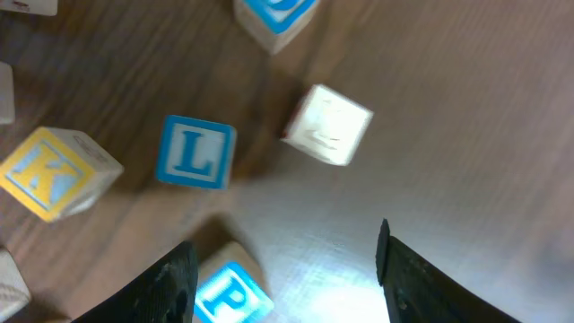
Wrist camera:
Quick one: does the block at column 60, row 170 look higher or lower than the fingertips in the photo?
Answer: Higher.
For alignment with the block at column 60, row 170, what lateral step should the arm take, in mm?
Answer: 97 mm left.
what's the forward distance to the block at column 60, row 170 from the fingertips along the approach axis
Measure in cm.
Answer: 3.9 cm.
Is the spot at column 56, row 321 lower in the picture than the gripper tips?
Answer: Yes.
